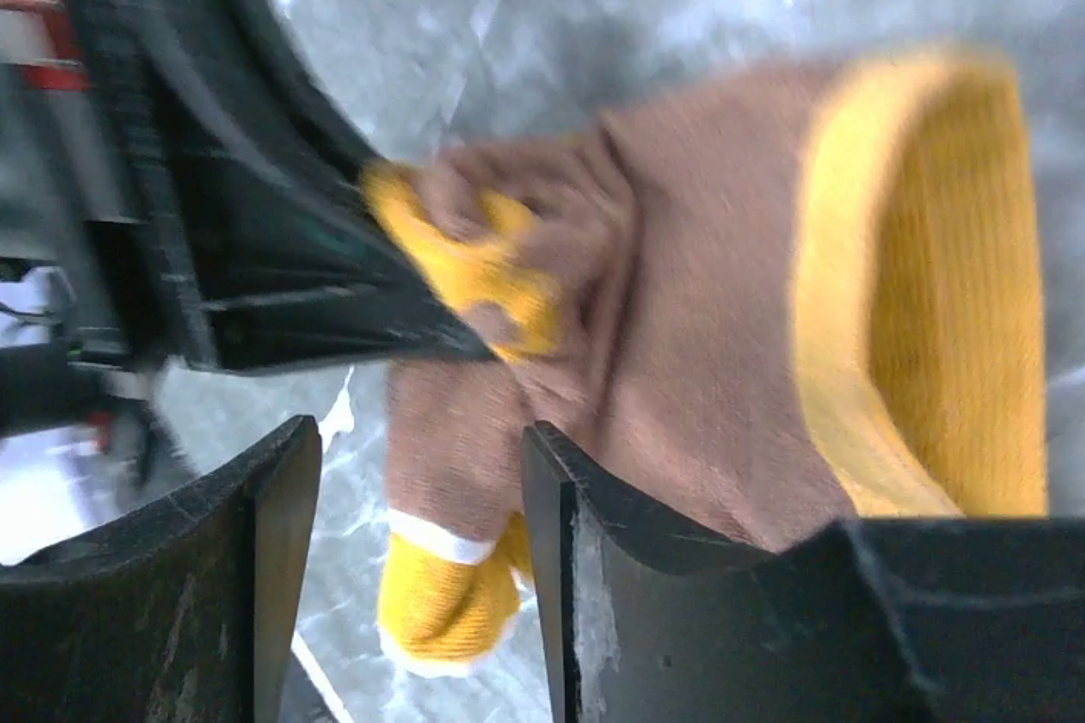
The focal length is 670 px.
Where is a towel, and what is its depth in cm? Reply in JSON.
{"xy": [734, 268], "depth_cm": 14.9}
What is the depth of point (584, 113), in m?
0.181
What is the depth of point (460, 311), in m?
0.159
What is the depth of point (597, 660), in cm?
7.5
